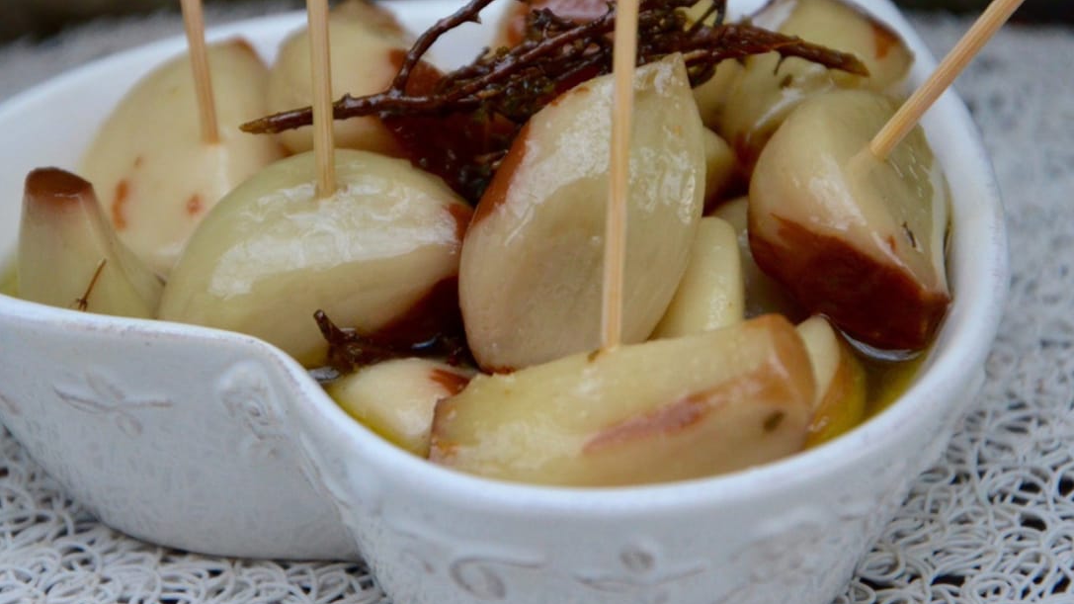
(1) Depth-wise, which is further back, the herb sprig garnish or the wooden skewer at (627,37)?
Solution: The herb sprig garnish
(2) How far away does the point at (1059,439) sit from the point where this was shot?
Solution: 220 mm
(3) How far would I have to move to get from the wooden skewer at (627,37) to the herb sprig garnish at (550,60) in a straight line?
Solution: 28 mm
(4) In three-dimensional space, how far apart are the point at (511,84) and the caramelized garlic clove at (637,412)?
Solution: 43 mm
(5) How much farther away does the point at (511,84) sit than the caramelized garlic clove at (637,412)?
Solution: 31 mm
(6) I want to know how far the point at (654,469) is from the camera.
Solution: 170 mm
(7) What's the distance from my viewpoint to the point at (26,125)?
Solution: 240 mm
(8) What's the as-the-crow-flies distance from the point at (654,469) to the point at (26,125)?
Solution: 100 mm
